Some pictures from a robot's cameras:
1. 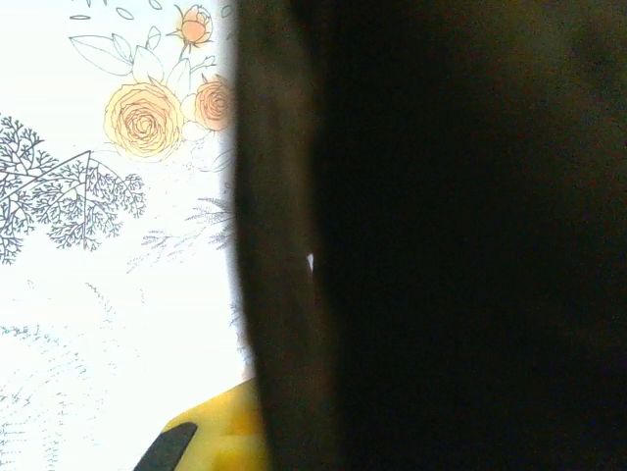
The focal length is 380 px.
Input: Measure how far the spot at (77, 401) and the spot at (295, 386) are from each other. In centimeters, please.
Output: 18.2 centimetres
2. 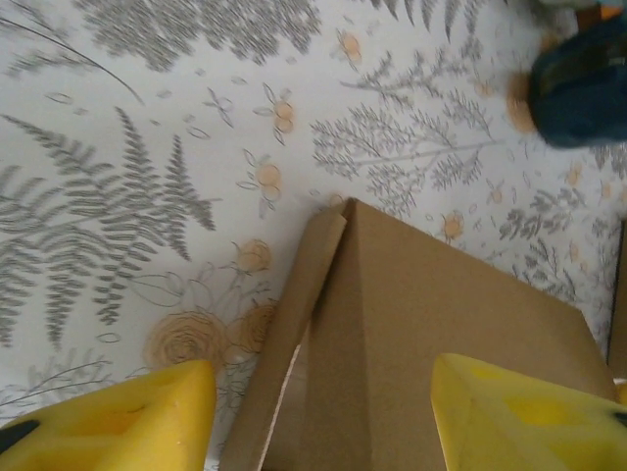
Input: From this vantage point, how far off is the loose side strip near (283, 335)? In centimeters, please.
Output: 18.6 centimetres
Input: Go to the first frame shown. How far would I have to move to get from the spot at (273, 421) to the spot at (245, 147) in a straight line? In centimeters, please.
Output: 18.2 centimetres
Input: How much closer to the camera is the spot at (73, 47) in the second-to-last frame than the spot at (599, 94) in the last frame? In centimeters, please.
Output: 8.6 centimetres
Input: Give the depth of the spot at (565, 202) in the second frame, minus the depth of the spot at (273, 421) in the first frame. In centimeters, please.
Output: 23.8 centimetres
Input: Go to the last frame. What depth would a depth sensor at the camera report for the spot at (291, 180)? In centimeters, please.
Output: 21.2 centimetres
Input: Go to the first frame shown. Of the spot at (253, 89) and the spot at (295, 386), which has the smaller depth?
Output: The spot at (295, 386)
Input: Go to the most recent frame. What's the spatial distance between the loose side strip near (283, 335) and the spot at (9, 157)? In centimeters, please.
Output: 14.3 centimetres
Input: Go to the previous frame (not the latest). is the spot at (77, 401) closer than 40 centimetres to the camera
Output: Yes
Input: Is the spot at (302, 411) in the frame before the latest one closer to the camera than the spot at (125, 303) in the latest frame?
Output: Yes
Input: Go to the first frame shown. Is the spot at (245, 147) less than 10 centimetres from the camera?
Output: No
